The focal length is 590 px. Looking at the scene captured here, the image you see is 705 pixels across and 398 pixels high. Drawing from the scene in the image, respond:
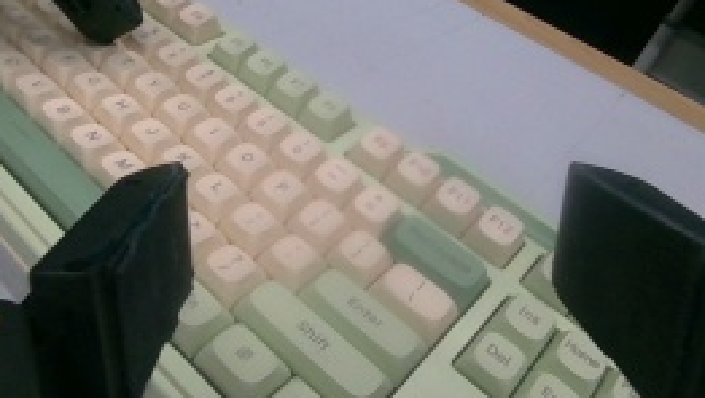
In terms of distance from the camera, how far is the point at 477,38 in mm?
420

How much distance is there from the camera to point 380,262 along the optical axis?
199 millimetres

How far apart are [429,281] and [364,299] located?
24mm

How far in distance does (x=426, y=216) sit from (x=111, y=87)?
0.445 feet

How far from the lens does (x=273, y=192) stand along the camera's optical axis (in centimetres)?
21.0

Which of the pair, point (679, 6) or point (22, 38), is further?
point (679, 6)

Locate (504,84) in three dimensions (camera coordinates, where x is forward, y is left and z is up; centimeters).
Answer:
(38.1, -9.8, 7.4)

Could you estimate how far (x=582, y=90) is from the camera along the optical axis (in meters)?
0.401

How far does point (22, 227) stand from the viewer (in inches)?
7.31

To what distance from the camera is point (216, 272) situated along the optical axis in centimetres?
18.0

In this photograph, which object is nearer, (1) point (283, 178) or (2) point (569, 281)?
(2) point (569, 281)

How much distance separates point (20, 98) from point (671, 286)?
22.5 cm

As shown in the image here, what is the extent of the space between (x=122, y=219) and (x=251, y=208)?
125 millimetres

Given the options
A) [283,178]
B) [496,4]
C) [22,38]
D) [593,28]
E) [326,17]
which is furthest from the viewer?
[593,28]

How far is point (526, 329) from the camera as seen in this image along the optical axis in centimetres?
18.9

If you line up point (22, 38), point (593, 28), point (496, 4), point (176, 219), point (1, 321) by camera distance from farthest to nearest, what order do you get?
point (593, 28)
point (496, 4)
point (22, 38)
point (176, 219)
point (1, 321)

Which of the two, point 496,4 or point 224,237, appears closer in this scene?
point 224,237

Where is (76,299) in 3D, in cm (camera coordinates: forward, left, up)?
(6.5, 3.1, -1.1)

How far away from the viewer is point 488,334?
18.6 cm

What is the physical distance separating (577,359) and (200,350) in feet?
0.375

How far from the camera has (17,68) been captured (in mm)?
225

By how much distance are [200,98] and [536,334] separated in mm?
158

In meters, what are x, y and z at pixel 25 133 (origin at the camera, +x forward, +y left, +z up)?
(0.203, 0.117, 0.024)
